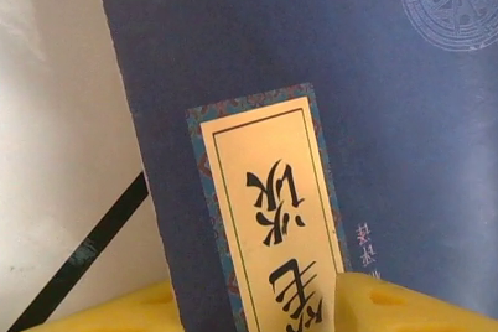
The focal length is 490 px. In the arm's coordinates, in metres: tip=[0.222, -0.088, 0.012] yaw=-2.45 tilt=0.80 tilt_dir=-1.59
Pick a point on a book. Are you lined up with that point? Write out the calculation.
Book: at (368, 63)
Going straight down, the gripper lands at: (273, 294)
Offset right in the image ≈ 0.018 m
Offset up in the image ≈ 0.046 m
Image right, in the arm's axes = (cos(yaw), sin(yaw)) = (cos(-2.45), sin(-2.45)) = (-0.770, -0.638)
Image up, in the arm's axes = (-sin(yaw), cos(yaw)) = (0.638, -0.770)
Move = offset right × image right + offset up × image up = 0.018 × (-0.770, -0.638) + 0.046 × (0.638, -0.770) = (0.015, -0.047) m
Goal = tip + move = (0.222, -0.088) + (0.015, -0.047) = (0.237, -0.135) m
Length of the move = √(0.015² + (-0.047)²) = 0.049 m
Lined up (within 0.02 m)? 0.049 ≥ 0.02, so no
